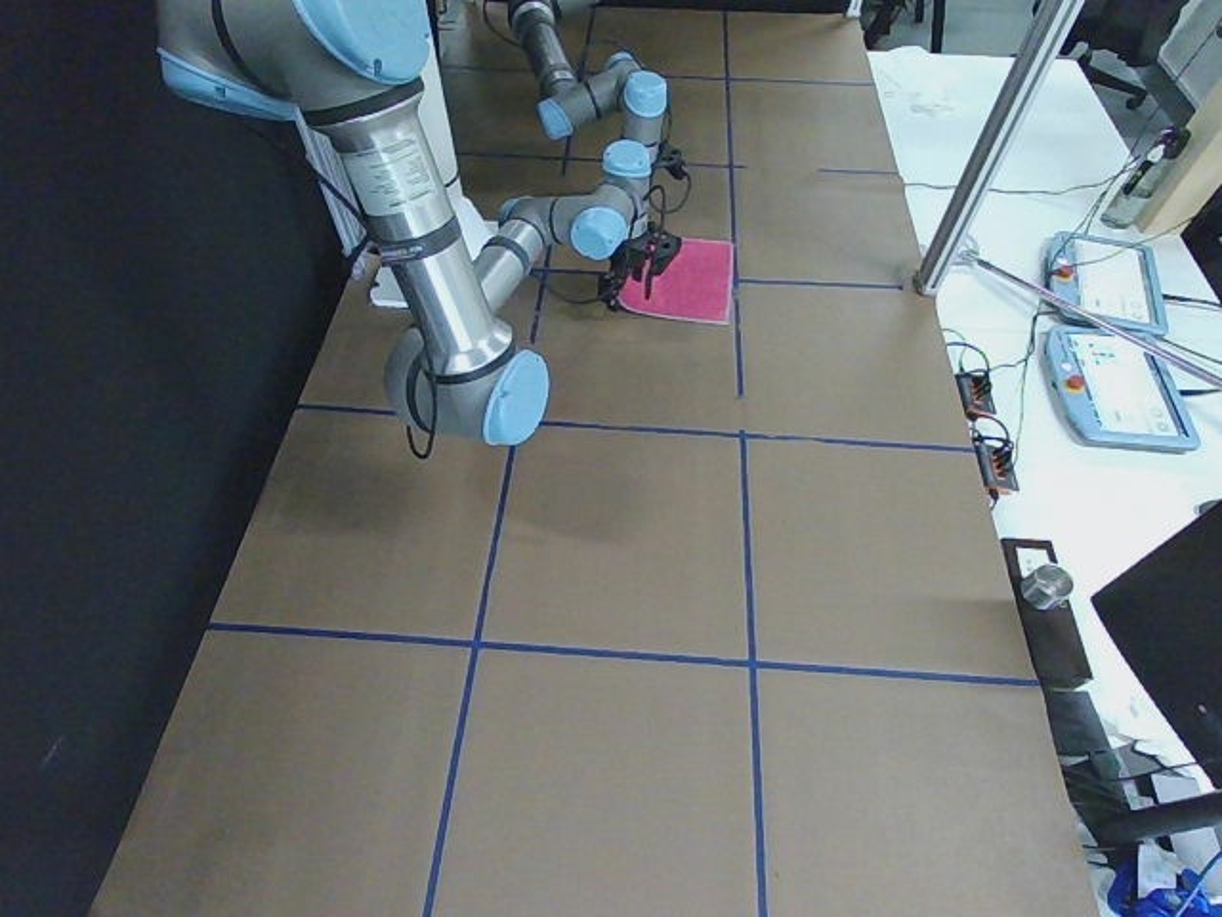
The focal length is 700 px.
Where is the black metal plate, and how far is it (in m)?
(1054, 639), 1.064 m
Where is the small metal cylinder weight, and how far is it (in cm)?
(1051, 585), 108.7 cm
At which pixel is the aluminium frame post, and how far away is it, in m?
(1049, 29), 1.017 m
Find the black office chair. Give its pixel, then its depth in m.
(1135, 31), 2.981 m
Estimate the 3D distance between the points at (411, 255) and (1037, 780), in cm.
100.9
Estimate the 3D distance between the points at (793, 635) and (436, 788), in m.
0.54
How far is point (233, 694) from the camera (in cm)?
98.0
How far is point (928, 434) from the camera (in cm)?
123.5
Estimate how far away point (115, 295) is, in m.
0.90
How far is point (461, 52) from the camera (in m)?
1.99
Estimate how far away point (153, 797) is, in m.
0.91
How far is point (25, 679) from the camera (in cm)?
82.3
